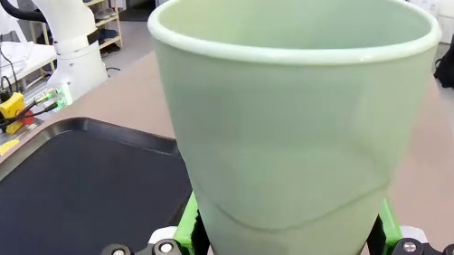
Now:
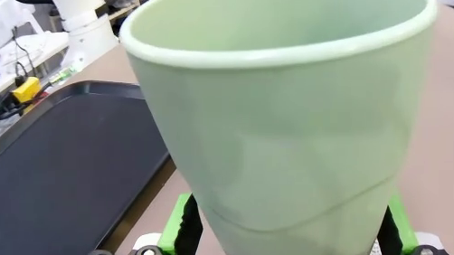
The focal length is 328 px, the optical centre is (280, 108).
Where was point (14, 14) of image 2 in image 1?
[1, 21]
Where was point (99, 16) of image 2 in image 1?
[90, 43]
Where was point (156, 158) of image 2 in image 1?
[163, 209]
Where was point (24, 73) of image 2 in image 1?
[9, 87]
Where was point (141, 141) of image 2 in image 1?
[146, 189]
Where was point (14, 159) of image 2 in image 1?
[14, 191]
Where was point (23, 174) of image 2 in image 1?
[27, 209]
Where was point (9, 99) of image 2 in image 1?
out of view
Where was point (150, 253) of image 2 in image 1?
on the gripper
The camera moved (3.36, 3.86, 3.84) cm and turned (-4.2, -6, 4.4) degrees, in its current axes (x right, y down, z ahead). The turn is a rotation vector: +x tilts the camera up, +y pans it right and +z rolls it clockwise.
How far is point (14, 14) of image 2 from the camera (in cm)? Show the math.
Same point in image 1: (1, 21)
Lens distortion: too large to triangulate
Depth ≈ 81.3 cm
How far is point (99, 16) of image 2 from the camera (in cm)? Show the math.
Same point in image 1: (90, 43)
Lens distortion: too large to triangulate
Depth ≈ 64.0 cm
